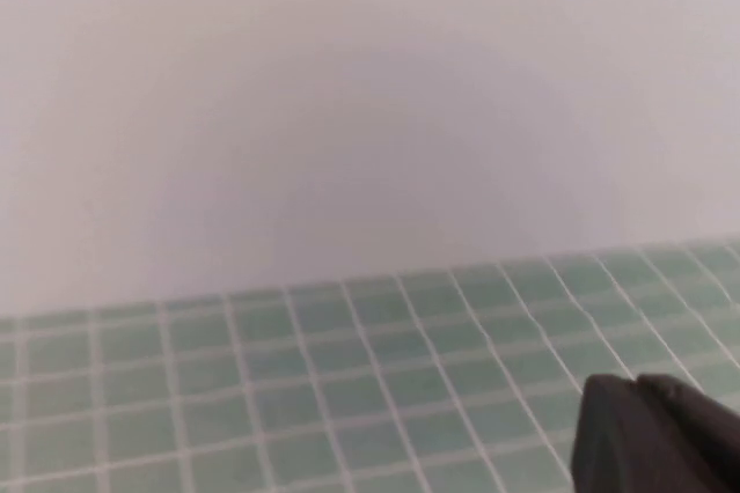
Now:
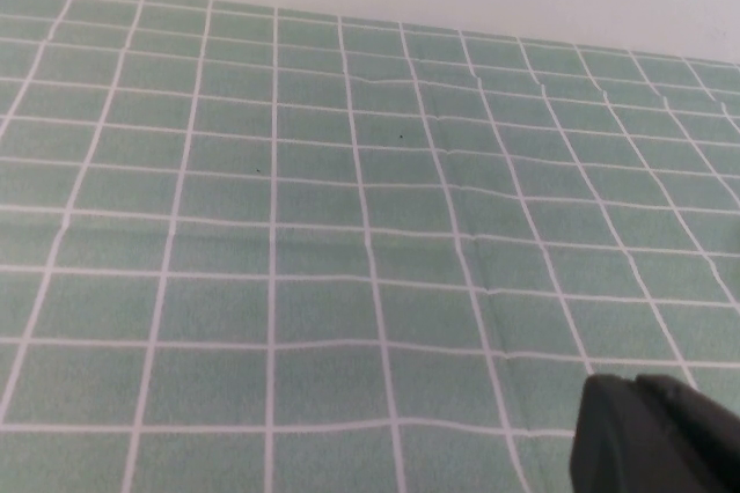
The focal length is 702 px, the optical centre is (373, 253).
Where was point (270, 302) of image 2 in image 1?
out of view
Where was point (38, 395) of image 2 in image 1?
out of view
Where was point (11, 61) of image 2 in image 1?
out of view
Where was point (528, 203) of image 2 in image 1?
out of view
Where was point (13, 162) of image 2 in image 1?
out of view
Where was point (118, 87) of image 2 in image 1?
out of view
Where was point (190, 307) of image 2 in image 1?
out of view
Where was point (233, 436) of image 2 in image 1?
out of view
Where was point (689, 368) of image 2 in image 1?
out of view
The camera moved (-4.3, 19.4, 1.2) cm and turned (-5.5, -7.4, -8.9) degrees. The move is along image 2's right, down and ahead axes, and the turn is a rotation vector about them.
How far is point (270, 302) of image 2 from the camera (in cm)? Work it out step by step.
Same point in image 1: out of view, so can't triangulate
Depth by eye ≈ 32.1 cm
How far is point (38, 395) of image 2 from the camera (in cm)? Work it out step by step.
Same point in image 1: out of view, so can't triangulate
Depth by eye ≈ 26.9 cm
